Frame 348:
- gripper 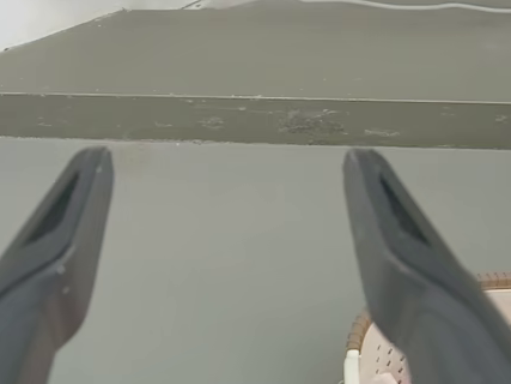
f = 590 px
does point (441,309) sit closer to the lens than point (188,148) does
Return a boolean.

true

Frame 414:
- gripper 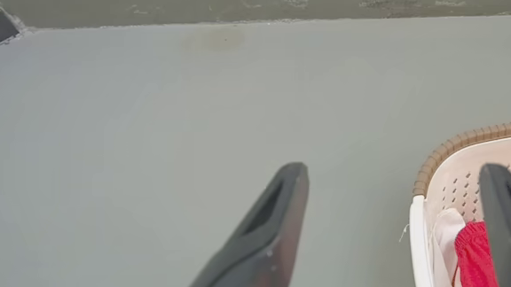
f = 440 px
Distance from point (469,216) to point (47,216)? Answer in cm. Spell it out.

forty-seven centimetres

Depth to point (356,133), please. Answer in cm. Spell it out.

fifty-three centimetres

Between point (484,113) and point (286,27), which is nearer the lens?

point (484,113)

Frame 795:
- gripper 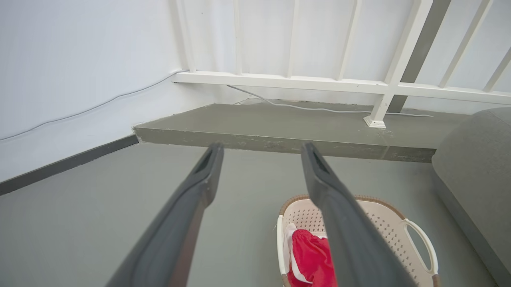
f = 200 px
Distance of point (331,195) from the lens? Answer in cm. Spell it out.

seven centimetres

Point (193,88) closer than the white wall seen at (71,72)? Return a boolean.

false

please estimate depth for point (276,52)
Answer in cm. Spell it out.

seventy-six centimetres

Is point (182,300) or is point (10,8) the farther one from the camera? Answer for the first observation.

point (10,8)

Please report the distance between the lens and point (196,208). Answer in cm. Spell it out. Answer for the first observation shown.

seventy-two centimetres

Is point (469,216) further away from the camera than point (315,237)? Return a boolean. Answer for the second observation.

false

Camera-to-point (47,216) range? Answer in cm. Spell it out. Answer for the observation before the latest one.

fifty-seven centimetres

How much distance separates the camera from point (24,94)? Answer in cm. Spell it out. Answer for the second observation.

seventy-one centimetres

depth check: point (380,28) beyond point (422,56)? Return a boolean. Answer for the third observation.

false

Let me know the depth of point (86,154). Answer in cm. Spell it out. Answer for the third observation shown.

seventy-four centimetres

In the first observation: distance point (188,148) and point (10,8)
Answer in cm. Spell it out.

thirty-four centimetres

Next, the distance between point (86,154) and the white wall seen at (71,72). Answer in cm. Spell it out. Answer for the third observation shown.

thirty-two centimetres

